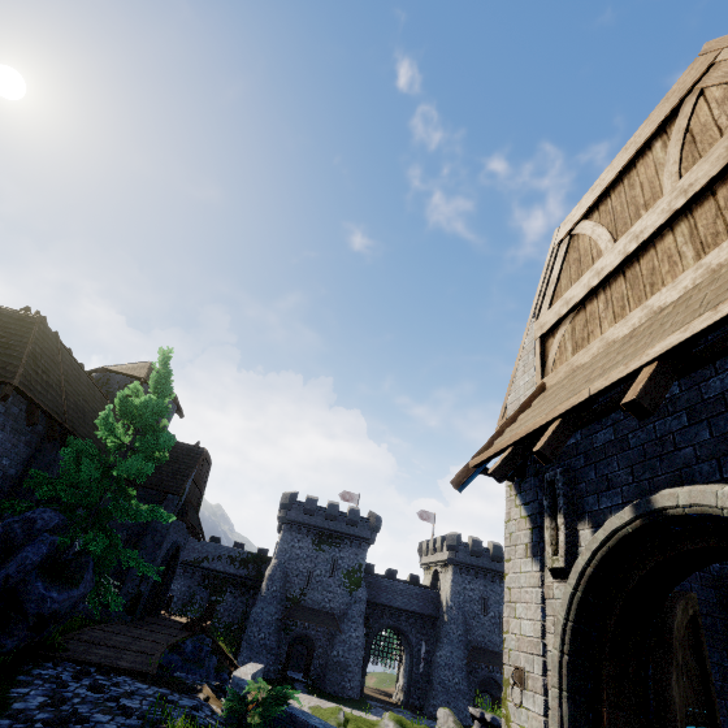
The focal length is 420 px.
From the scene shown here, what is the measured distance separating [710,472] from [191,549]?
167 feet

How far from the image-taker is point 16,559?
9.36 m

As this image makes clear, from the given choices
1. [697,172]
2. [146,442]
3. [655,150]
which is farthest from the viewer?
[146,442]

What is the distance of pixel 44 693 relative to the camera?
26.4 ft

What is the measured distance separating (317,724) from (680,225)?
973 centimetres

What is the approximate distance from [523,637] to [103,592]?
12429 mm

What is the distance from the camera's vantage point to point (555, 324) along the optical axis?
22.5ft

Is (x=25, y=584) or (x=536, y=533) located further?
(x=25, y=584)

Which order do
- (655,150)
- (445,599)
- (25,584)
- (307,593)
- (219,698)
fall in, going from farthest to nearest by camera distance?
(445,599)
(307,593)
(219,698)
(25,584)
(655,150)

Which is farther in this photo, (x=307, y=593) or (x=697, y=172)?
(x=307, y=593)

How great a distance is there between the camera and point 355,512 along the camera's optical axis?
47369 mm

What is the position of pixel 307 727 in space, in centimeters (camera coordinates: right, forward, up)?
(-105, 757, -669)

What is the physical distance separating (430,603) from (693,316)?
52.8m

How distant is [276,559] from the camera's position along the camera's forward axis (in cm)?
4425

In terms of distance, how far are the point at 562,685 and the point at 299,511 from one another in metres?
45.4

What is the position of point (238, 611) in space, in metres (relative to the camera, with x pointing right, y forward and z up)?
(-13.49, 43.89, -26.53)

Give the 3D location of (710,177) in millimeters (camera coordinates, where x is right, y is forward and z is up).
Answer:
(3646, 4528, 1964)

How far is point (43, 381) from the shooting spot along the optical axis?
43.0 ft

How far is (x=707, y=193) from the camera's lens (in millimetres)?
4635

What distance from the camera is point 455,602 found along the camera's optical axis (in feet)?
151

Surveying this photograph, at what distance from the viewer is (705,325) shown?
10.3 ft

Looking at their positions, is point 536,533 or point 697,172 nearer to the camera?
point 697,172

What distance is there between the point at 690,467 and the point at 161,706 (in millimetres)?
10714
